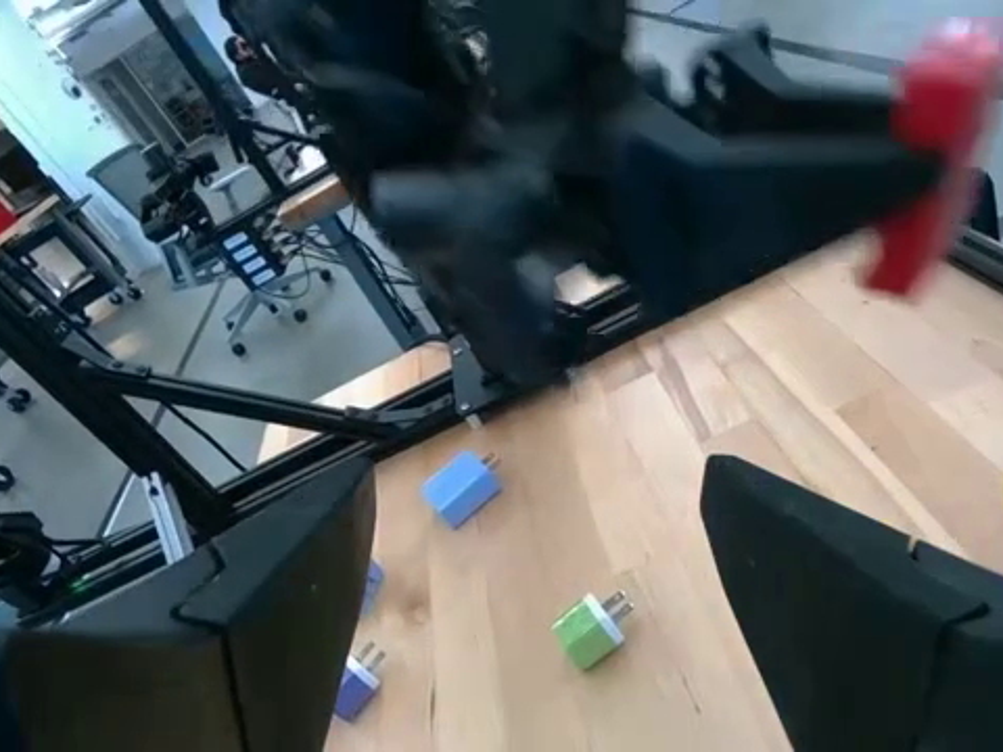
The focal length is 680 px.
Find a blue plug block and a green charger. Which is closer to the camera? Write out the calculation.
Blue plug block: at (460, 487), depth ≈ 56.7 cm
Green charger: at (586, 629), depth ≈ 40.9 cm
Comparison: 40.9 < 56.7
Closer to the camera: green charger
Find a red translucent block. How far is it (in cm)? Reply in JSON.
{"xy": [953, 76], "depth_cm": 14.8}
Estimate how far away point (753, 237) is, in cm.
18.4
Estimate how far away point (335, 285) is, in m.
3.611
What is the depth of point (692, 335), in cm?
61.6
